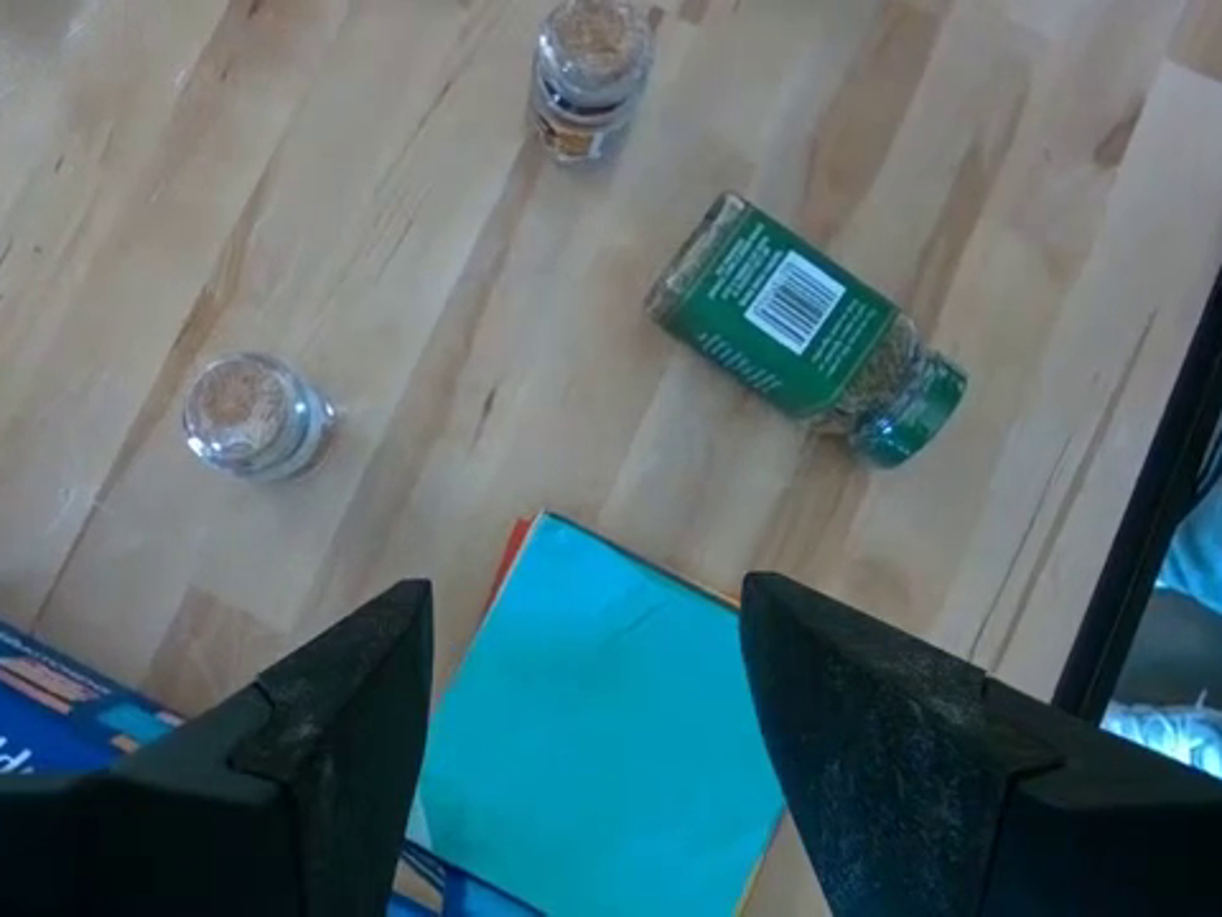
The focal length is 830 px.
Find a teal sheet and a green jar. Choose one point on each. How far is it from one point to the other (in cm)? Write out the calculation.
Teal sheet: at (596, 663), depth ≈ 29.7 cm
Green jar: at (808, 327), depth ≈ 27.8 cm
Difference across the image ≈ 13.7 cm
Depth difference = 29.7 − 27.8 = 1.9 cm
Total distance = √(difference across the image² + depth difference²) = √(13.7² + 1.9²) = 13.8 cm
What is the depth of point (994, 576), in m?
0.32
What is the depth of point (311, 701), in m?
0.07
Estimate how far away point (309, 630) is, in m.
0.31
